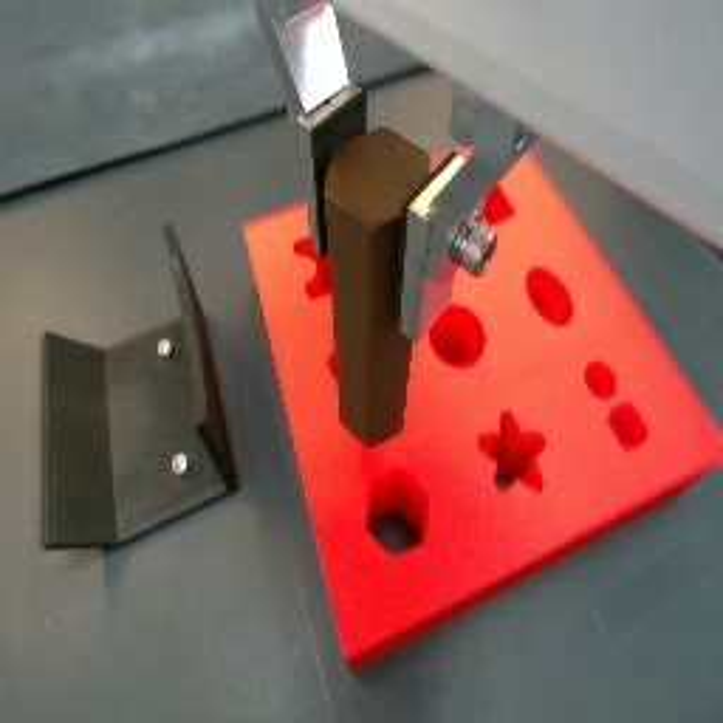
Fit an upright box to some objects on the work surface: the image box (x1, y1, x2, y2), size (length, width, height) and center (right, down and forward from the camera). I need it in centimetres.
- black metal bracket: [42, 229, 237, 548], [11.6, 10.6, 6.5], [-14.6, 1.7, 27.9] cm

